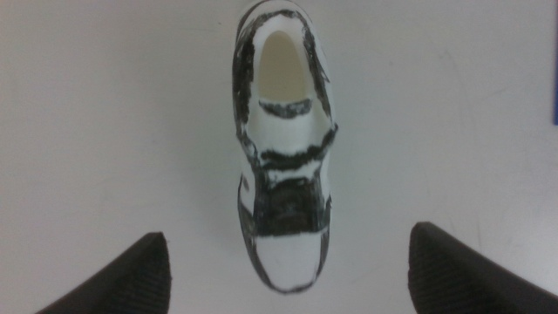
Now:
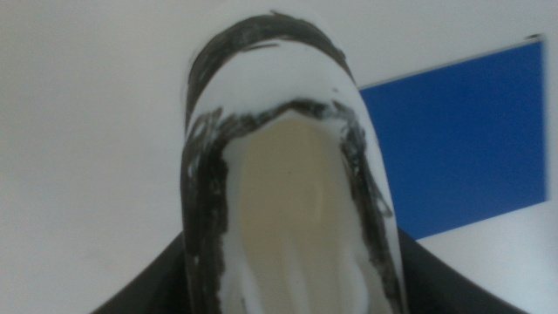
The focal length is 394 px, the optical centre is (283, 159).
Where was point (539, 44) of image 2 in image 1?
out of view
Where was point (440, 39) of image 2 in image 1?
out of view
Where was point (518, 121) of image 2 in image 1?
out of view
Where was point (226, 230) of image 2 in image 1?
moved
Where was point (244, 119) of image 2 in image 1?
moved
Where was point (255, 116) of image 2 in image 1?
moved
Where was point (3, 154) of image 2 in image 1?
out of view
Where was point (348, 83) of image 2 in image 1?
out of view
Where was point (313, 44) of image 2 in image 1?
out of view
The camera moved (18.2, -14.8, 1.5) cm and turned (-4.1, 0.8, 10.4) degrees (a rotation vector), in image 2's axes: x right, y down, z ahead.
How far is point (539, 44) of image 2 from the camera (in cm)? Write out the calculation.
Same point in image 1: out of view, so can't triangulate
Depth ≈ 22.1 cm
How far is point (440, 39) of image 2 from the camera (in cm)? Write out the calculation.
Same point in image 1: out of view, so can't triangulate
Depth ≈ 21.4 cm
